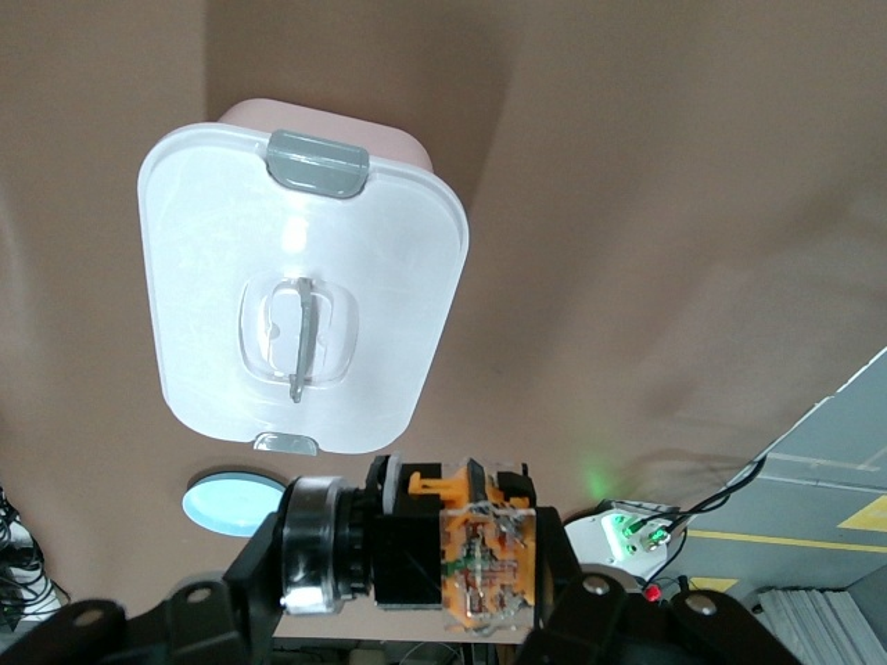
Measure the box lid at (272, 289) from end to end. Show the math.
Actual size: about 23.2 cm
Edges: (146, 262), (443, 326)
Size in the image = sqrt((443 - 146)^2 + (326 - 262)^2) = 304 px
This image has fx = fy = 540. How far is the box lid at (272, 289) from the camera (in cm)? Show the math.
Distance = focal length * actual size / size in the image = 540 * 23.2 / 304 = 41.2 cm
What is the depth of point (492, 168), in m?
0.529
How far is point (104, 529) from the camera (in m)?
0.956
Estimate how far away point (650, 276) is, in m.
0.628
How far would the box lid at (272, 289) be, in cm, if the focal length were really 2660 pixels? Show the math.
Distance = focal length * actual size / size in the image = 2660 * 23.2 / 304 = 203.0 cm
